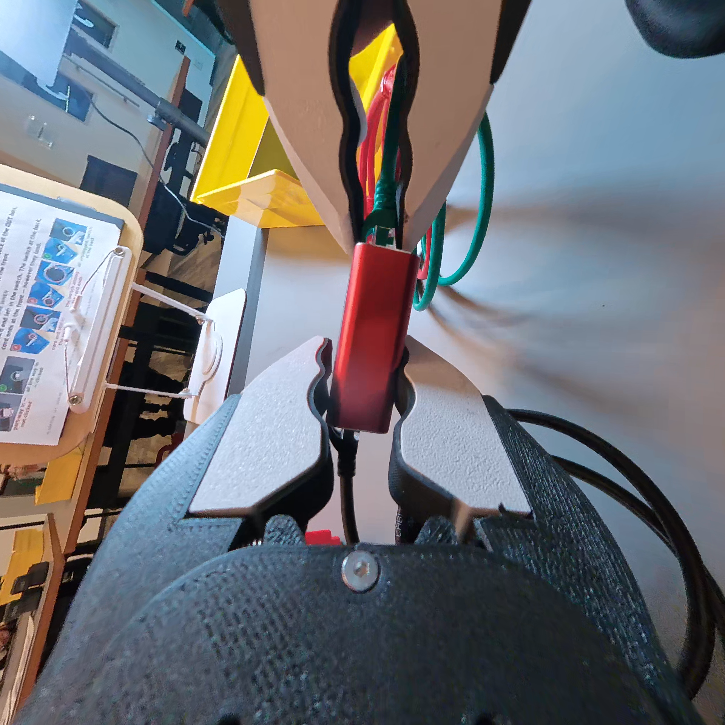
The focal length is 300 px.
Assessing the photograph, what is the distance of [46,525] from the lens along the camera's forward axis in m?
1.545

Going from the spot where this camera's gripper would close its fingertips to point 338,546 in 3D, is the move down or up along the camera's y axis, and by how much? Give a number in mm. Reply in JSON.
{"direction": "down", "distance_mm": 41}

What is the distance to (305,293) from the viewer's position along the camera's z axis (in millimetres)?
370

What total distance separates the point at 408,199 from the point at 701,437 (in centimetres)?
15.8

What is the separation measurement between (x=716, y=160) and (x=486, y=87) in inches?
5.69

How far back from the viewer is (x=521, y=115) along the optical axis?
22.1cm

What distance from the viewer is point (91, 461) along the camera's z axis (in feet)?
4.087

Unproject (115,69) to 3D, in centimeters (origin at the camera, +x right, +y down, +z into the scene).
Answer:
(-44.1, -52.4, 54.4)

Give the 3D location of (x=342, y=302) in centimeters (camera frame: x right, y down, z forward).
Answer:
(-2.1, -6.2, 31.7)

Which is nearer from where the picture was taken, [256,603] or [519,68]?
[256,603]

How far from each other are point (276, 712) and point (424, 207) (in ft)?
0.409

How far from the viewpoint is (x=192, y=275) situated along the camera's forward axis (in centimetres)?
331.1

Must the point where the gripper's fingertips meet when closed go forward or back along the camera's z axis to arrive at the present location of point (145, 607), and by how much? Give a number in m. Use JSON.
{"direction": "back", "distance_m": 0.099}

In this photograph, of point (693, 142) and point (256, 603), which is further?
point (693, 142)

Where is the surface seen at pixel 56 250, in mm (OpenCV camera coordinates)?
(-375, -137, 373)

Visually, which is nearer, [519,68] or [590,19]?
[590,19]

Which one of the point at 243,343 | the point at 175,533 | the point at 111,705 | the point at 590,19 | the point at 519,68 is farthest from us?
the point at 243,343

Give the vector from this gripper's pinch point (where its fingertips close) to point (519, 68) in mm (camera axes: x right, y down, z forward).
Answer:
(119, -214, 86)

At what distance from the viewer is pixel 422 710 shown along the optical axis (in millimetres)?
37

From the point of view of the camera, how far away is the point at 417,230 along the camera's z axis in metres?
0.116

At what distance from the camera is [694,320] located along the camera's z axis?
0.138 metres

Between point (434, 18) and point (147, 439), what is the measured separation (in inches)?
147.53

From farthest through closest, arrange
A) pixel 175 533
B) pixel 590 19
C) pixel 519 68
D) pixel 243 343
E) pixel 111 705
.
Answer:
pixel 243 343, pixel 519 68, pixel 590 19, pixel 175 533, pixel 111 705

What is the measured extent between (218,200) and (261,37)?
37.8 cm

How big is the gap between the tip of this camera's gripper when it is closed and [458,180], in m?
0.190

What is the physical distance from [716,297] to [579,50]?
190mm

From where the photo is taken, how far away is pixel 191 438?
0.257 ft
